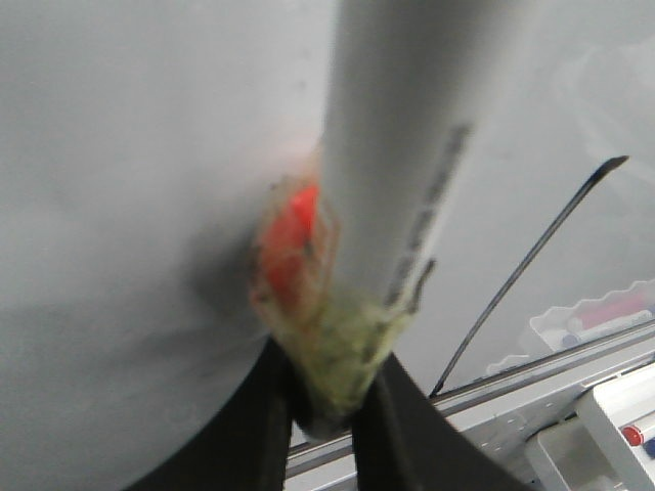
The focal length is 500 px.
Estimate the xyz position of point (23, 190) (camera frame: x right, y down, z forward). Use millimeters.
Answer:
(-41, -5, 69)

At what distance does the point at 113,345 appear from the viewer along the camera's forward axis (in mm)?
101

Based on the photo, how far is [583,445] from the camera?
464mm

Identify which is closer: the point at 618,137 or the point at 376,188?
the point at 376,188

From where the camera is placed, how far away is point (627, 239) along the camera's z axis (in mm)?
177

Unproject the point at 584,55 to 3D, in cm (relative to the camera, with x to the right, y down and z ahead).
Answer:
(4.8, -3.2, 9.6)

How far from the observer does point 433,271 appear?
0.442 ft

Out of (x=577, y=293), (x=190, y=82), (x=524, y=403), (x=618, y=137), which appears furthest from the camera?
(x=524, y=403)

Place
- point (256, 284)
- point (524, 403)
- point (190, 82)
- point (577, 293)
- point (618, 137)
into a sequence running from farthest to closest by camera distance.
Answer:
point (524, 403)
point (577, 293)
point (618, 137)
point (256, 284)
point (190, 82)

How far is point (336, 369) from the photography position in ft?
0.284

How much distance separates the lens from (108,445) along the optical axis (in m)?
0.132

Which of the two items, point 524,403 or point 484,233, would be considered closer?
point 484,233

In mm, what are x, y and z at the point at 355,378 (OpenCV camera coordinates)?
(5, 27, 88)

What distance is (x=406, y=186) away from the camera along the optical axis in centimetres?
7.6

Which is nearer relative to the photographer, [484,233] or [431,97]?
[431,97]

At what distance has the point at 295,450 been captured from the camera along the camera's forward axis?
0.625 feet

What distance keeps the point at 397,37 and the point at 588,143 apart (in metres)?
0.078

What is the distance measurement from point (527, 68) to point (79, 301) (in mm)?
89

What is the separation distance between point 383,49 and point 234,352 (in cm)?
8.4

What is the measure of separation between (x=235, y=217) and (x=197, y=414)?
0.078 m

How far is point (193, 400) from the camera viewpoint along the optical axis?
132mm

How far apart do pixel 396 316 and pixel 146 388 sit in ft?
0.207

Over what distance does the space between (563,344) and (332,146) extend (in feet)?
0.702
